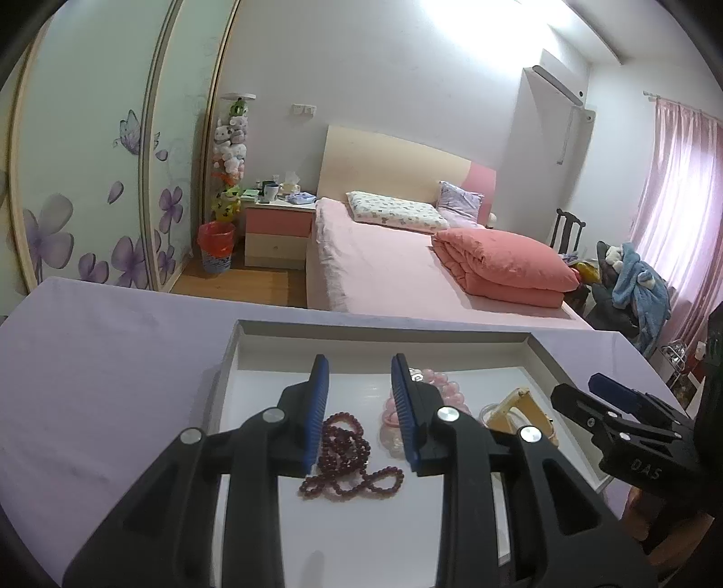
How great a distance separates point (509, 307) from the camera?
113.6 centimetres

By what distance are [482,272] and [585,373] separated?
2.717ft

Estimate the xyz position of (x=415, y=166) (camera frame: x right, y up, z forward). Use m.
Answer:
(0.419, 0.980, 1.926)

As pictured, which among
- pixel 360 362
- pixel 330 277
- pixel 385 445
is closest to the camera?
pixel 385 445

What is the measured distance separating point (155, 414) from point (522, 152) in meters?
2.889

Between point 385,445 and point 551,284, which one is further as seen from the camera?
point 551,284

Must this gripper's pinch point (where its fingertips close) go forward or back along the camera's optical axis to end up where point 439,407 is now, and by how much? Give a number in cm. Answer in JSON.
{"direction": "back", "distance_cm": 4.7}

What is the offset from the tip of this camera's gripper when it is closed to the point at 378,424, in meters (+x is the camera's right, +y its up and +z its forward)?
(0.013, -0.062, 0.061)

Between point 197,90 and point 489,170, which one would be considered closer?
point 197,90

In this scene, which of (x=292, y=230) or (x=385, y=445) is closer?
(x=385, y=445)

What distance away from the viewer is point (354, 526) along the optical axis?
12.0 cm

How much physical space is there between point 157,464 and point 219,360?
17.4 cm

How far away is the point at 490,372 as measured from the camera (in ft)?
0.875

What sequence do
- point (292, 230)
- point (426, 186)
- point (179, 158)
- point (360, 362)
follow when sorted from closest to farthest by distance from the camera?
point (360, 362) < point (179, 158) < point (292, 230) < point (426, 186)

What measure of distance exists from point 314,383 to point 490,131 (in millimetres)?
2573

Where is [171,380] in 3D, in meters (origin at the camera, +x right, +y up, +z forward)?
(-0.152, -0.068, 0.176)

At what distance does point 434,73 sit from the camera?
5.203ft

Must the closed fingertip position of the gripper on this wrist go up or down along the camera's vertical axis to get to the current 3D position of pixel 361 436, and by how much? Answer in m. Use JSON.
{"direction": "down", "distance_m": 0.064}

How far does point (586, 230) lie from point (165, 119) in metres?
3.495

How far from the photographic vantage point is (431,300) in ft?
3.405

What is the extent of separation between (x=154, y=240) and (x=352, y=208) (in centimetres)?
120.9

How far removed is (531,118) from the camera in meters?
1.852

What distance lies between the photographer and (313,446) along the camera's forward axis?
2.87 inches

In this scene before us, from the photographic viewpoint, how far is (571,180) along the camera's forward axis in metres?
2.200

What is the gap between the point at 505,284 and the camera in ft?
3.619

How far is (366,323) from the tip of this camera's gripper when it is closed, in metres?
0.135

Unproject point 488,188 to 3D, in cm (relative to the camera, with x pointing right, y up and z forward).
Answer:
(110.3, 92.0, 210.0)
